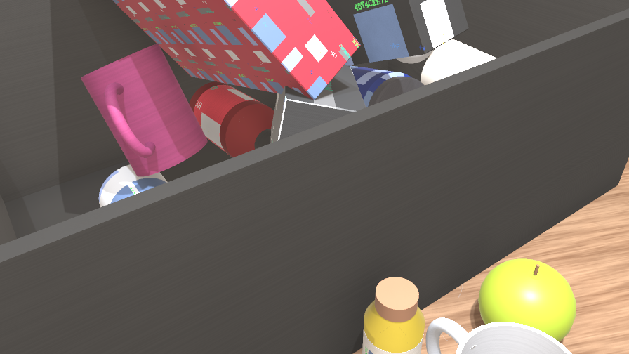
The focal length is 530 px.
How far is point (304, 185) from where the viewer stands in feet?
1.005

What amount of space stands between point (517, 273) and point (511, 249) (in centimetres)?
11.3

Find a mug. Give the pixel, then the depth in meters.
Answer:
[146, 111], 0.473 meters

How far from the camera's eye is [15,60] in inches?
21.38

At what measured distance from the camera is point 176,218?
0.264 metres

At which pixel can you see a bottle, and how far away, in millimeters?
(232, 118), 527 millimeters

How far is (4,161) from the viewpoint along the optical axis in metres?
0.584

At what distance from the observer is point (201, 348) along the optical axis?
1.061 ft

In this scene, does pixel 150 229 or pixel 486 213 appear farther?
pixel 486 213

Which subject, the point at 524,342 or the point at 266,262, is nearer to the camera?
the point at 266,262

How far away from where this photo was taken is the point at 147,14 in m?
0.512

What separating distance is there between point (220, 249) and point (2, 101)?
1.304 feet

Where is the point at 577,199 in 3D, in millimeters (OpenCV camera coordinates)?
(278, 23, 561)

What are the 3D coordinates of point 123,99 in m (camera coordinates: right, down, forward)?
(-0.168, -0.068, 0.466)

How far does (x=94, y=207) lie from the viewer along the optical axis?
1.957 feet

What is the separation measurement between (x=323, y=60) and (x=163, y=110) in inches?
6.99

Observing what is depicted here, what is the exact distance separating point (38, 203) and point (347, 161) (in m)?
0.443

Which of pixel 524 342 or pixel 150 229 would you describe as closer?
pixel 150 229

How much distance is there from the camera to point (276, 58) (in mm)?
360
